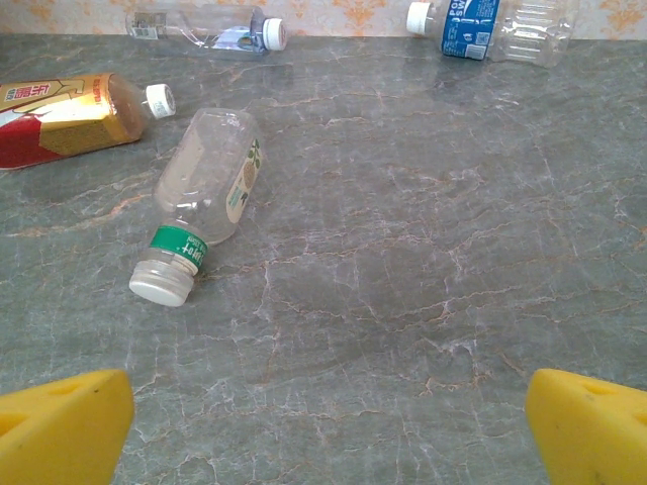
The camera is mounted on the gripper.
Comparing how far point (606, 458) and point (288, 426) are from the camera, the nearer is point (606, 458).
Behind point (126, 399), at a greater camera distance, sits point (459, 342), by eighteen centimetres.
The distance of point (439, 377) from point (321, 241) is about thirteen centimetres.
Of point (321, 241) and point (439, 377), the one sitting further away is point (321, 241).
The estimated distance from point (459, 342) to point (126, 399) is twenty-three centimetres.
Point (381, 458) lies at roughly twenty-four centimetres from the camera.
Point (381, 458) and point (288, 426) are six centimetres apart.
